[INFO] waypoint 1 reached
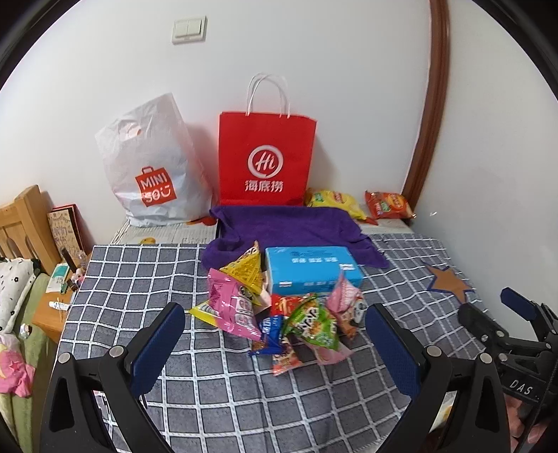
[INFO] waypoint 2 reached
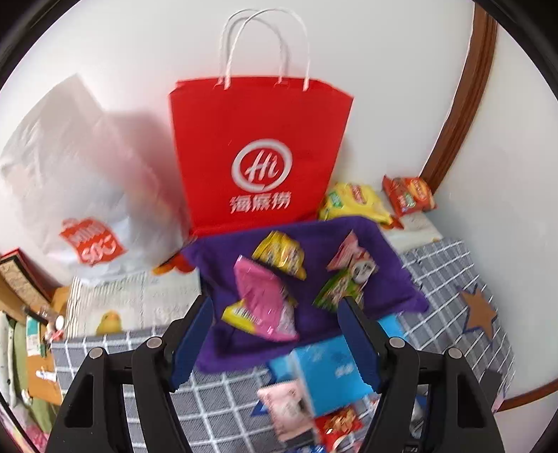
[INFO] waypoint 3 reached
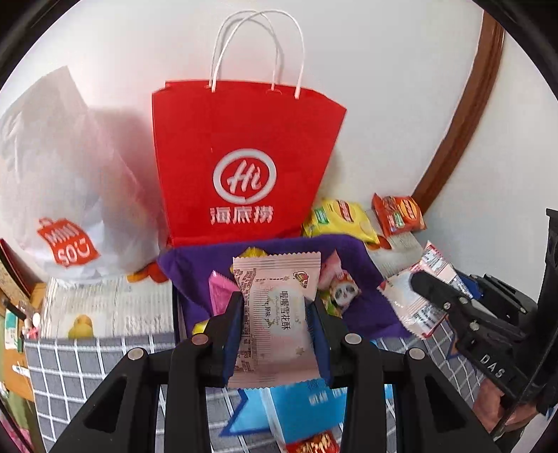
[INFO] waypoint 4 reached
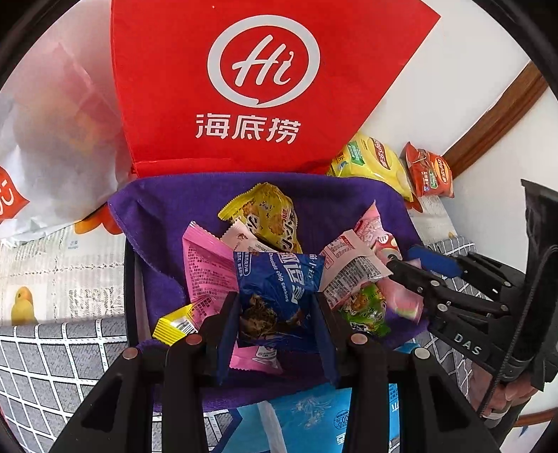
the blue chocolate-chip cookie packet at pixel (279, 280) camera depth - 4.4 in.
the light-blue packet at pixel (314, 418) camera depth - 4.0 in.
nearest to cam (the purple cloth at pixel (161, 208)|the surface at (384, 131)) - The purple cloth at pixel (161, 208).
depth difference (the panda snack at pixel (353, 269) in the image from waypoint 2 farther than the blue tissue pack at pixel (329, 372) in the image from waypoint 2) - 5.2 in.
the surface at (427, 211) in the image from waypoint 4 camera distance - 15.1 in.
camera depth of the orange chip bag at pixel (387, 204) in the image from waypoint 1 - 27.4 in.
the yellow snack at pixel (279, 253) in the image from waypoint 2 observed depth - 13.2 in.
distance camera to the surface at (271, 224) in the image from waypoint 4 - 7.8 in.
